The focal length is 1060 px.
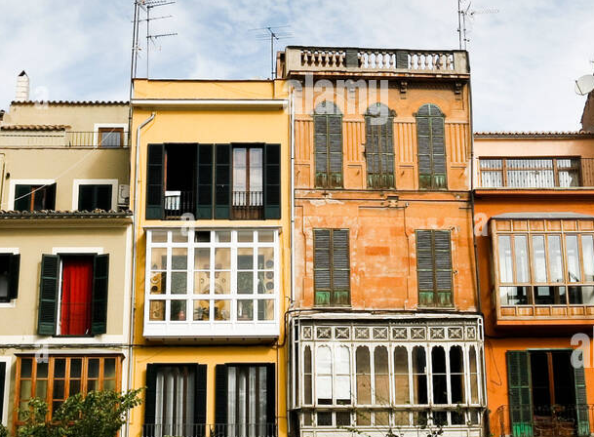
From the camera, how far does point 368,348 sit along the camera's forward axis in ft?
120

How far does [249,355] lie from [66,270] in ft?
23.0

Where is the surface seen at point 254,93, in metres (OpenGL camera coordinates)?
(-1.61, 4.70, -39.60)

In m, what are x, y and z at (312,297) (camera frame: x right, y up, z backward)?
(0.56, -2.74, -37.51)

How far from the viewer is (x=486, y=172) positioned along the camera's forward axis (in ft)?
134

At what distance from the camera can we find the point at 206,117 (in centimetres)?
3911

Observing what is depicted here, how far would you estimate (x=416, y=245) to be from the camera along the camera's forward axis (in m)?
38.2

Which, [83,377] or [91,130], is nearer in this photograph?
[83,377]

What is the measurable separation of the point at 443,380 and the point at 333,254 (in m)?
5.85

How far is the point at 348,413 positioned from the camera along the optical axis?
36.0 m

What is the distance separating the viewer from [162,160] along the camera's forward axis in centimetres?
3834

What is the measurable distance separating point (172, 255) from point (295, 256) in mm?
4321

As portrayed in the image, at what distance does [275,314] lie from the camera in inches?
1445

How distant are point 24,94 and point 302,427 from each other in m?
20.6

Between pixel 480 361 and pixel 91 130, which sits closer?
pixel 480 361

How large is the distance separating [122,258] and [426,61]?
1355cm

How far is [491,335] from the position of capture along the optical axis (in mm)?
37372

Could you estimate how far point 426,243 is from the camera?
38.3 metres

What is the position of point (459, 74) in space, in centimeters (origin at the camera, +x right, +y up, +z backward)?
(618, 545, -3974)

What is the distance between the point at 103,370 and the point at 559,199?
17319mm
